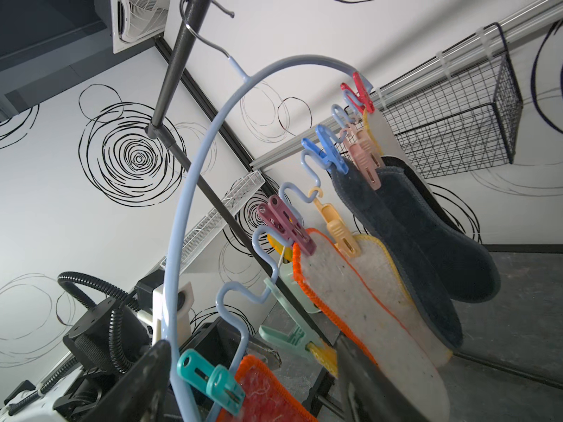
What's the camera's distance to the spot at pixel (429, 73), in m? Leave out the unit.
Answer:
0.45
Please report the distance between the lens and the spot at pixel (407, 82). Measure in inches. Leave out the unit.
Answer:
19
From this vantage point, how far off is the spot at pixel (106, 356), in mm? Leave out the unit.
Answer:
231
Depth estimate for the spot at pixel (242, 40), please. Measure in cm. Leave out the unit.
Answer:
62
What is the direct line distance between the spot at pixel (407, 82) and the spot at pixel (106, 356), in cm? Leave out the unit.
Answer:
61
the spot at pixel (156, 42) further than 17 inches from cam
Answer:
Yes.
